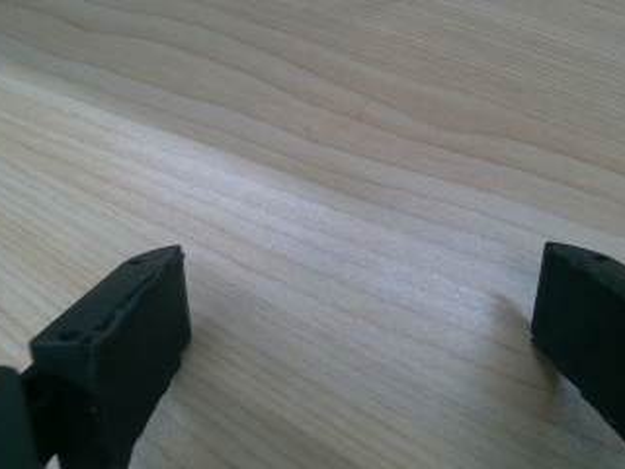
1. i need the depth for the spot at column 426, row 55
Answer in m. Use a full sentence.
The spot at column 426, row 55 appears at a camera distance of 0.165 meters.
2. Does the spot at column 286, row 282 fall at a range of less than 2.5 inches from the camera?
no
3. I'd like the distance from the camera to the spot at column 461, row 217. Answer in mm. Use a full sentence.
Seen from the camera, the spot at column 461, row 217 lies at a depth of 132 millimeters.
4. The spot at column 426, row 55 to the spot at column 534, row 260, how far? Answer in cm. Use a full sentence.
A string stretched from the spot at column 426, row 55 to the spot at column 534, row 260 would measure 9.0 centimeters.
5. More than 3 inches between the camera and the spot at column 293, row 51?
yes
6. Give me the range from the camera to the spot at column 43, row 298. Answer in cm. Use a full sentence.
In camera coordinates, the spot at column 43, row 298 has a depth of 12.6 centimeters.
